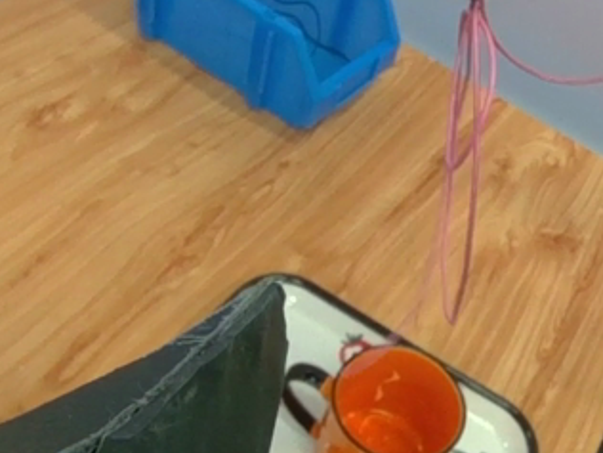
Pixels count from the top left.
So how far away from us is pixel (x=292, y=411) in this picture, in centimetres? Round it. Digits only.
62

Tell me: pixel (x=294, y=138) or pixel (x=250, y=369), which is nearer the camera?
pixel (x=250, y=369)

Please report the distance between the lens and pixel (x=500, y=142). Give it in centimetres. Round it. Digits only.
87

Is pixel (x=569, y=165) in excess of 69 centimetres from the lens? True or false?
true

